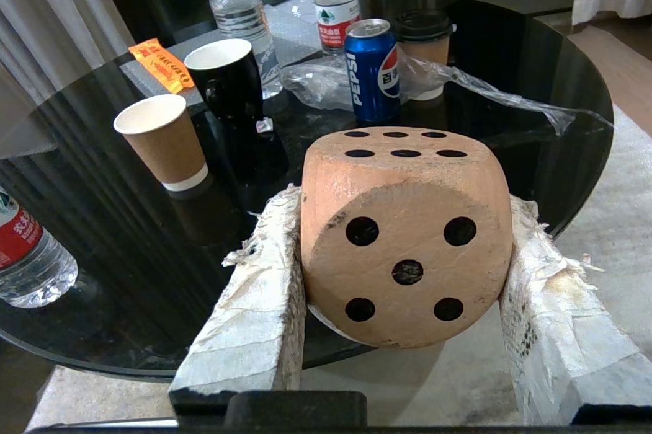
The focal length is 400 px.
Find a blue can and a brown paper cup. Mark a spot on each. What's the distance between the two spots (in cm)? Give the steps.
Blue can: at (370, 42), depth ≈ 48.5 cm
Brown paper cup: at (152, 123), depth ≈ 44.2 cm
Offset in the image plane ≈ 26.7 cm
Depth offset = 48.5 − 44.2 = 4.3 cm
Total distance = √(offset in the image plane² + depth offset²) = √(26.7² + 4.3²) = 27.0 cm
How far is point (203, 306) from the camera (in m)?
0.377
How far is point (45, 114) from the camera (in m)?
0.713
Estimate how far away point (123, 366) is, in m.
0.342
